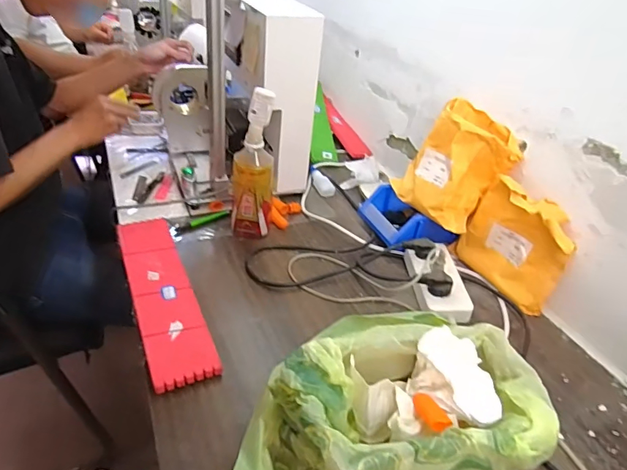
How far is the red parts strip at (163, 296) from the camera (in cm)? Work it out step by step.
Endpoints: (139, 222), (190, 384)
Real span ≈ 25.0 cm
Span in pixels = √((190 - 139)² + (384 - 222)²) = 170 px
Focal length ≈ 430 px
Depth = focal length · real span / span in pixels = 430 · 25.0 / 170 = 63.2 cm
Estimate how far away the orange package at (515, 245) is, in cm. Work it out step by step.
Endpoints: (549, 200), (497, 289)
Real span ≈ 16.5 cm
Span in pixels = √((549 - 497)² + (289 - 200)²) = 103 px
Depth = focal length · real span / span in pixels = 430 · 16.5 / 103 = 68.9 cm
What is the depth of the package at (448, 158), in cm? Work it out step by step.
Endpoints: (491, 117), (421, 213)
Real span ≈ 20.3 cm
Span in pixels = √((491 - 421)² + (213 - 117)²) = 119 px
Depth = focal length · real span / span in pixels = 430 · 20.3 / 119 = 73.4 cm
